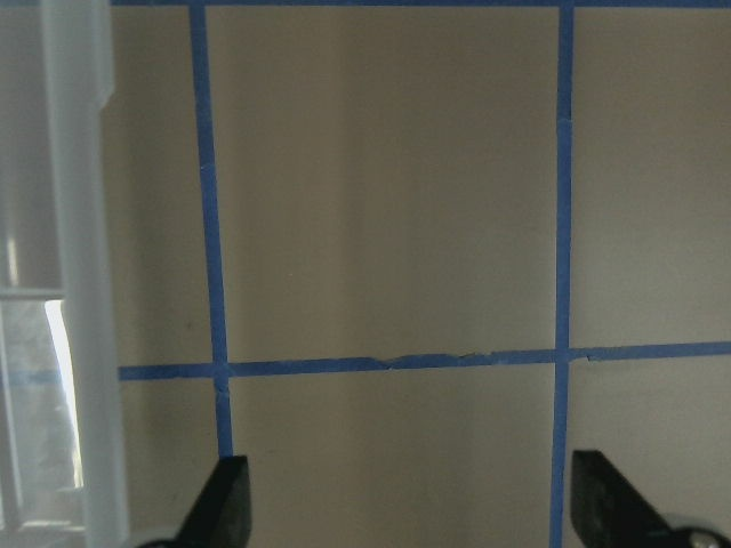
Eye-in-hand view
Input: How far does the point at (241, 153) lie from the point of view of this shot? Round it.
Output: 13 inches
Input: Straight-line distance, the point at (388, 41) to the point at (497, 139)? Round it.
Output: 4 inches
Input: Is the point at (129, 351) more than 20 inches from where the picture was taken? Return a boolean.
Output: false
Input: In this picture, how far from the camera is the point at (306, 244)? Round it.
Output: 14 inches
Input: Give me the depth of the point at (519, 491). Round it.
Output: 15 inches
